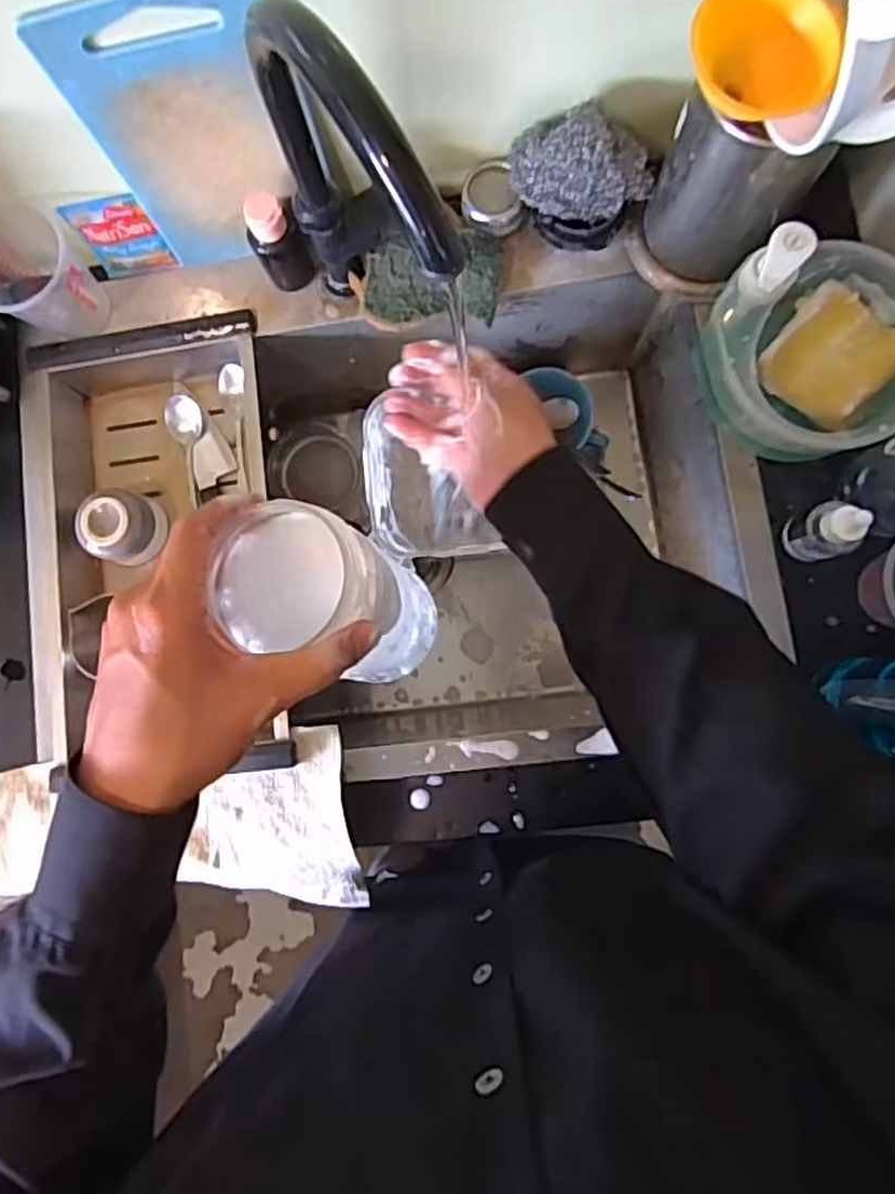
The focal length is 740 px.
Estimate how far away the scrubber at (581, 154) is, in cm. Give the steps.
Opposite edges: (509, 162), (650, 162)
Physical size: about 10.1 cm
Size in the image = 650 - 509 = 141 px
Distance from the camera = focal length * physical size / size in the image = 740 * 10.1 / 141 = 53.0 cm
